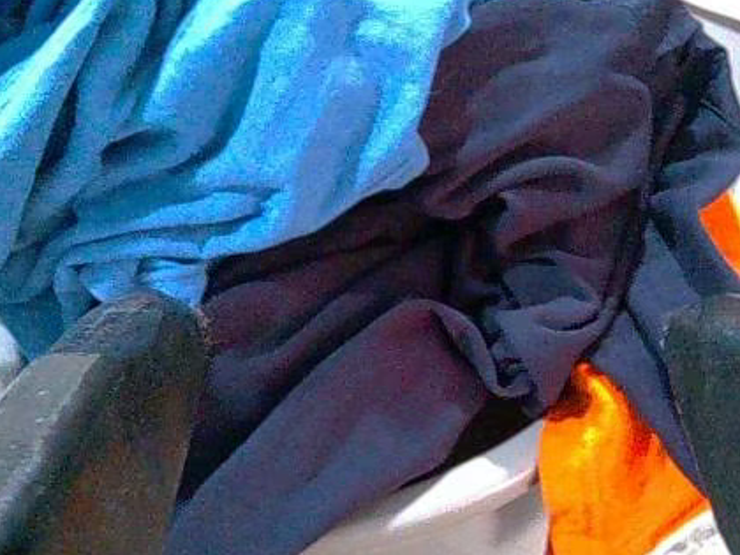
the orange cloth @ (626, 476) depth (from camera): 19.0cm.
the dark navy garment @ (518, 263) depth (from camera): 21.0cm.
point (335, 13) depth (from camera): 19.6cm.
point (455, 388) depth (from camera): 21.1cm.
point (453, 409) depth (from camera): 20.8cm.
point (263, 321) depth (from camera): 22.6cm.
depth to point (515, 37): 21.5cm.
